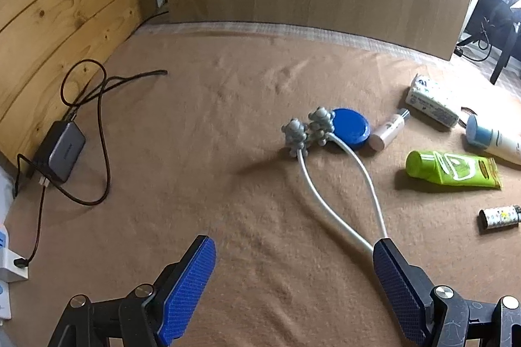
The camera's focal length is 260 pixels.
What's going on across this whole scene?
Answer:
A brown cloth is spread out beside a wooden panel, with a black power adapter and its tangled cable on the left. Bottles, a green tube and a soft-looking packet are scattered on the right, near a blue round object and two white cords with grey figures on their ends. Two black gripper fingers with blue pads reach in from the bottom edge.
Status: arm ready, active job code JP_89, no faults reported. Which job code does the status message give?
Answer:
JP_89
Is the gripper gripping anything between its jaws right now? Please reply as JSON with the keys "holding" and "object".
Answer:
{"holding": false, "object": null}
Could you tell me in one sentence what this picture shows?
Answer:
An open two-fingered gripper faces a brown cloth with assorted small items, including tubes, bottles and a pair of white cords, lying on it.
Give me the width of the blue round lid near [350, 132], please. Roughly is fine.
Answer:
5 cm
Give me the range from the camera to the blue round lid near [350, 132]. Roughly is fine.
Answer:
26 cm
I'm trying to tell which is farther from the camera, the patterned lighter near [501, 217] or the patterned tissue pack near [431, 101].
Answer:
The patterned tissue pack
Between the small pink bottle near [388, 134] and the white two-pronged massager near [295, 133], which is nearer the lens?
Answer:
The white two-pronged massager
